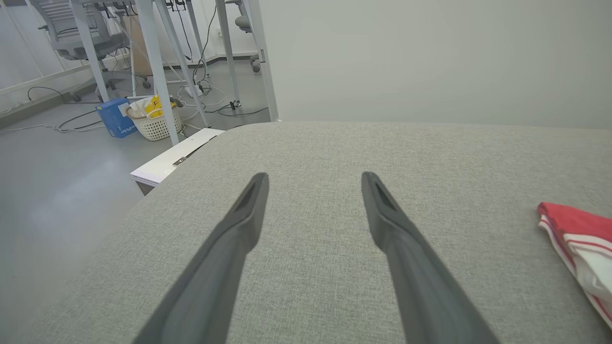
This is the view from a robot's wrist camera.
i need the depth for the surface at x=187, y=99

Approximately 1.91 metres.

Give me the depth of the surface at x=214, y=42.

Roughly 2.83 metres.

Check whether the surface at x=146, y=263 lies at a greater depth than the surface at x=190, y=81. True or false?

false

